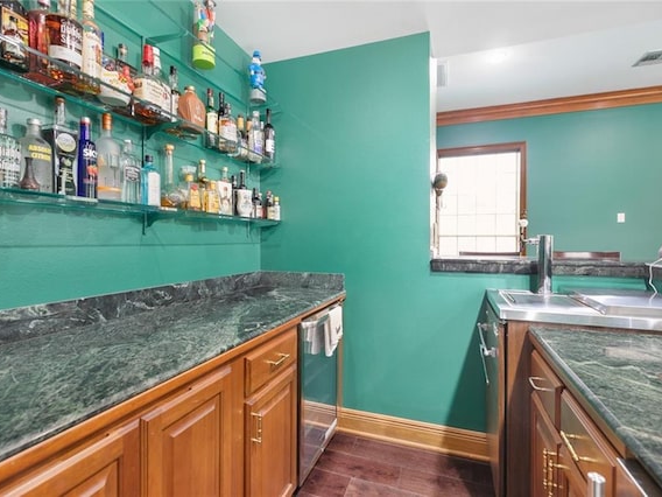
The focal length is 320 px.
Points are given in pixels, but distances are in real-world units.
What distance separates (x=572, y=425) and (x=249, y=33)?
228 centimetres

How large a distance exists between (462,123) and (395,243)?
2803 mm

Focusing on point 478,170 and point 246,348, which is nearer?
point 246,348

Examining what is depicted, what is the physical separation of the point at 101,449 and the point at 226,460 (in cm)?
46

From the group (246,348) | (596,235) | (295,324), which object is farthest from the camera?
(596,235)

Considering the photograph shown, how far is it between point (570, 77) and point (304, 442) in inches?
149

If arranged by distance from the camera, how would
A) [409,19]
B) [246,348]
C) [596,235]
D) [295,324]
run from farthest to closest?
[596,235]
[409,19]
[295,324]
[246,348]

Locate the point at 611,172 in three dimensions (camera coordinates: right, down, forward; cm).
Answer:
(307, -83, 356)

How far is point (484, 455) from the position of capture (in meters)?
1.81

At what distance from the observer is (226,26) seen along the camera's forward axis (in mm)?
1836

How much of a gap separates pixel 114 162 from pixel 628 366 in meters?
1.69

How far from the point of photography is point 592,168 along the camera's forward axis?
361 cm

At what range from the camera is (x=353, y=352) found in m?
2.05

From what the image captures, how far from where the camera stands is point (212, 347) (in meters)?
0.90

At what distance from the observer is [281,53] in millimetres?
2095

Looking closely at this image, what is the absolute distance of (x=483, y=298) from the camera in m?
1.84

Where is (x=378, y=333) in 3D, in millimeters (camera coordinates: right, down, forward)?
(293, 528, 2011)

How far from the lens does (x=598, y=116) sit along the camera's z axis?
11.6ft

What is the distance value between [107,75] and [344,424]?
6.99 ft

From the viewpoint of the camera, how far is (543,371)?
1.03m

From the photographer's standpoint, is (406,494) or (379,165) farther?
(379,165)

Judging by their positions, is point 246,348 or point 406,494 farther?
point 406,494

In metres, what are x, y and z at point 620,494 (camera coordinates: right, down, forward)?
(0.50, 0.43, 0.57)
